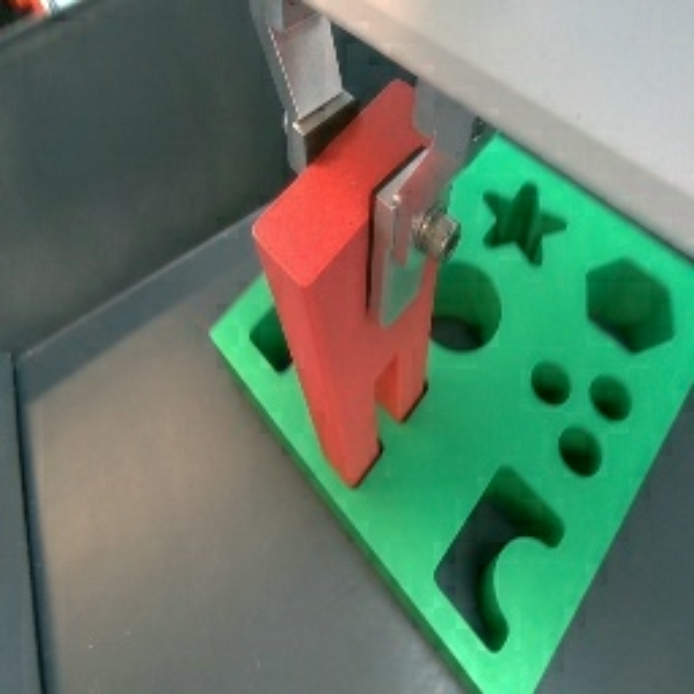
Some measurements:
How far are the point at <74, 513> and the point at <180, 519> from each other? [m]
Around 0.077 m, point to point.

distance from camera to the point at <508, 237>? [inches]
12.6 in.

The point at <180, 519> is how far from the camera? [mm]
Somewhere near 284 mm.

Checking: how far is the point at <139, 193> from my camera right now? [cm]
Somewhere near 33.2 cm.

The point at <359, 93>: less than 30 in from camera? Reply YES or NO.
YES

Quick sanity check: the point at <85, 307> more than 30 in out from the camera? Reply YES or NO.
NO

